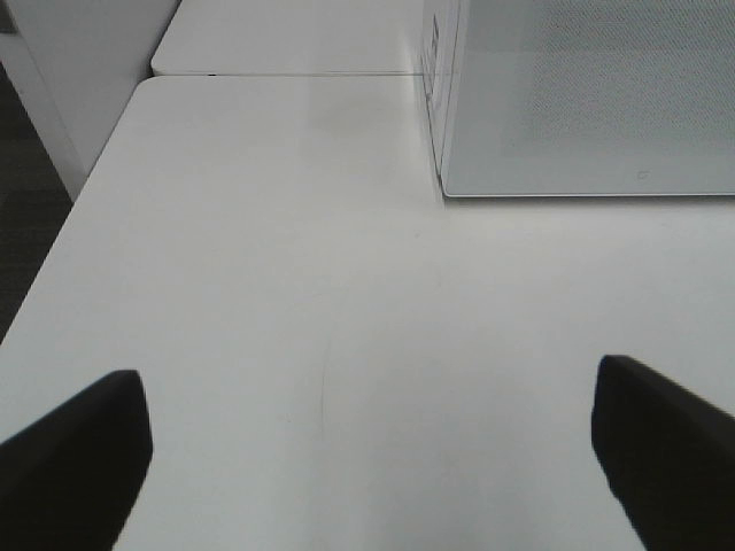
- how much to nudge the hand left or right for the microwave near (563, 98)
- 15.9 centimeters right.
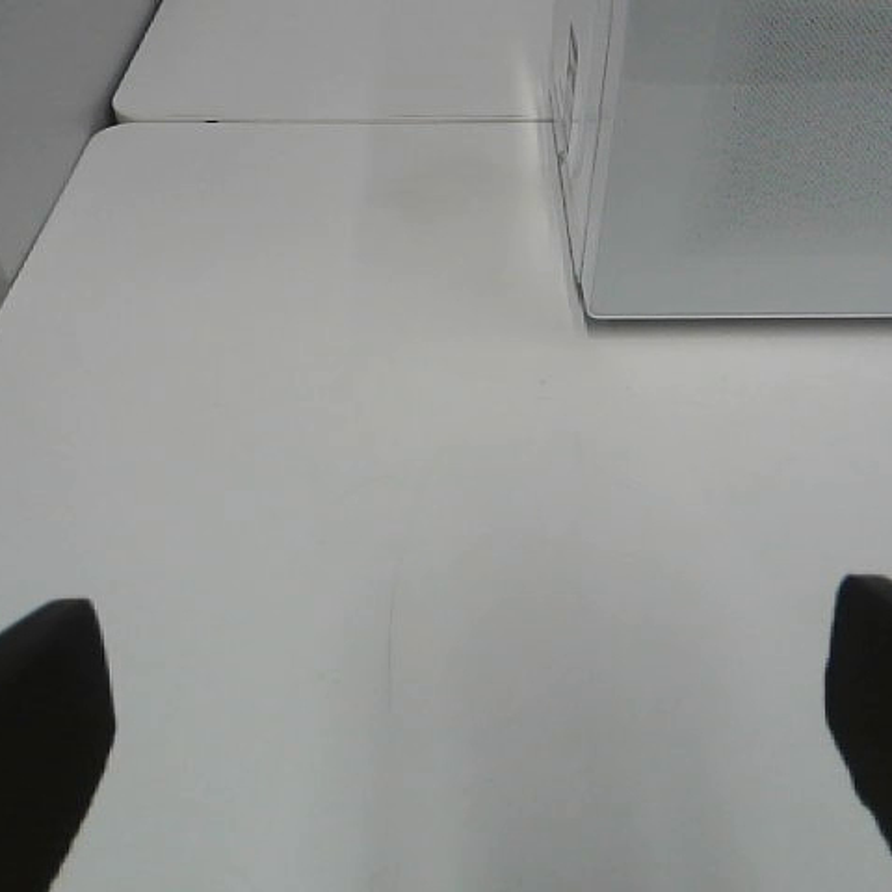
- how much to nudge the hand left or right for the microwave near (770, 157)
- 15.4 centimeters right.
